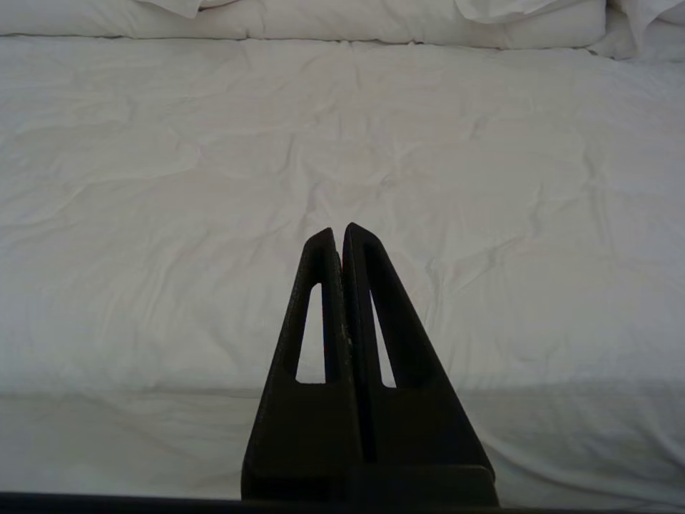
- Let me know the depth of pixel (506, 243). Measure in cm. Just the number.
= 58.8
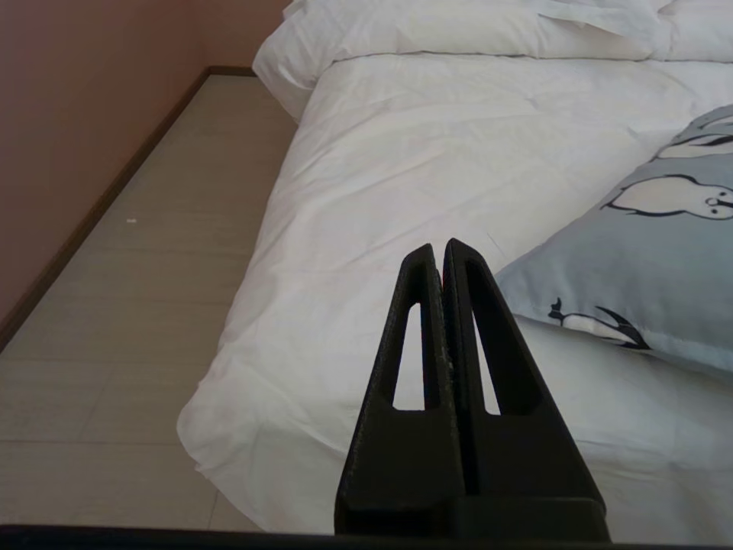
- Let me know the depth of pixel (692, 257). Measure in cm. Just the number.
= 35.5
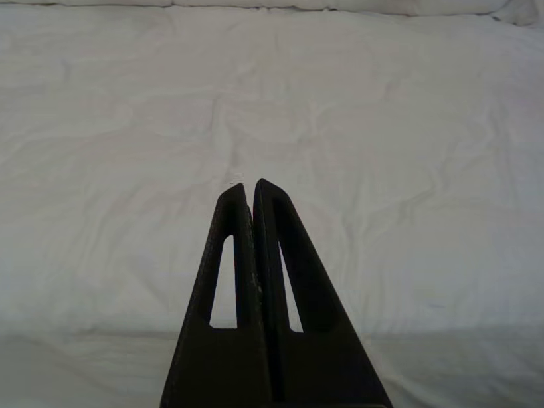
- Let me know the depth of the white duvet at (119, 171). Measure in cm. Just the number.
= 55.1
